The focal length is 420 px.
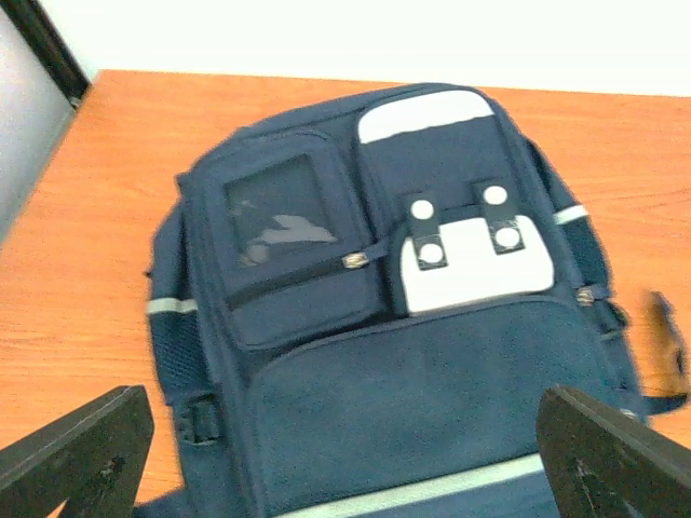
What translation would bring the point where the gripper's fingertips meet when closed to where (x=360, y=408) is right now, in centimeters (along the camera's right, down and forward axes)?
(1.1, 5.8, 17.0)

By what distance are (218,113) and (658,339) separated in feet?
1.783

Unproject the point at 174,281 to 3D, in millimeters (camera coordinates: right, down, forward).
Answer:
(-136, 16, 344)

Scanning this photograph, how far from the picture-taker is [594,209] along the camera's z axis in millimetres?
463

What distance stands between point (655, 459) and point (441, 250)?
254 millimetres

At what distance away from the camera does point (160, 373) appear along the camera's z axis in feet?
1.040

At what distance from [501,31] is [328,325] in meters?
0.429

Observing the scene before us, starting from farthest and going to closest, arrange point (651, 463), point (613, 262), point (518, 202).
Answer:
1. point (613, 262)
2. point (518, 202)
3. point (651, 463)

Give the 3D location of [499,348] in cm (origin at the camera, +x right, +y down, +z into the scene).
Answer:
(10.7, 5.9, 28.4)

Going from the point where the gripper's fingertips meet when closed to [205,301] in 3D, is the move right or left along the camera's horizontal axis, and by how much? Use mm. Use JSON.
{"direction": "left", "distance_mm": 102}

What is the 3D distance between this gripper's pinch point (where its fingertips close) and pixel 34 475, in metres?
0.057

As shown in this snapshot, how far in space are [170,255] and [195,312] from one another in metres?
0.054

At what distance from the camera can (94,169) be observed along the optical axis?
1.609ft

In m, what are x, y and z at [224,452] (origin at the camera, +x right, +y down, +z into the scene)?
(-0.085, 0.139, 0.304)

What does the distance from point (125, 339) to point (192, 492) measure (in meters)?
0.156

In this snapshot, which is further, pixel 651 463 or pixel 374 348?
pixel 374 348

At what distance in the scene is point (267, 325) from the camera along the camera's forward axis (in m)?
0.296

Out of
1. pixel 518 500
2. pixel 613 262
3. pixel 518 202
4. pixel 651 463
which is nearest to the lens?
pixel 651 463

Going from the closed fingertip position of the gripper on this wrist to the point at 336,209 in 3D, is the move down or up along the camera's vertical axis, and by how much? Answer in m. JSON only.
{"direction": "up", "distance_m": 0.075}

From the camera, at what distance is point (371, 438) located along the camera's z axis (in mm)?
258

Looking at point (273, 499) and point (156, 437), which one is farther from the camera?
point (156, 437)

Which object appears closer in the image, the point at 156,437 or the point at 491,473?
the point at 491,473

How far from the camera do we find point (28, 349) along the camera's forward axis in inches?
14.98

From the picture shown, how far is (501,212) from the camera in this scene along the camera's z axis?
0.322 meters

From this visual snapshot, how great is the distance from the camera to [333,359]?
27.6 cm

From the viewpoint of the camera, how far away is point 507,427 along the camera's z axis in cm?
26.2

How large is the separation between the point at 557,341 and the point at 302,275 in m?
0.183
